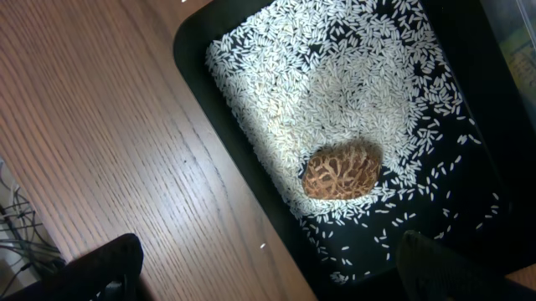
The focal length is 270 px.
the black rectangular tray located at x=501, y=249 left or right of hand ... right
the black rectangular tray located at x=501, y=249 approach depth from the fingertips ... 94 mm
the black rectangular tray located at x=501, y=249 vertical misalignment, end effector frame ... down by 99 mm
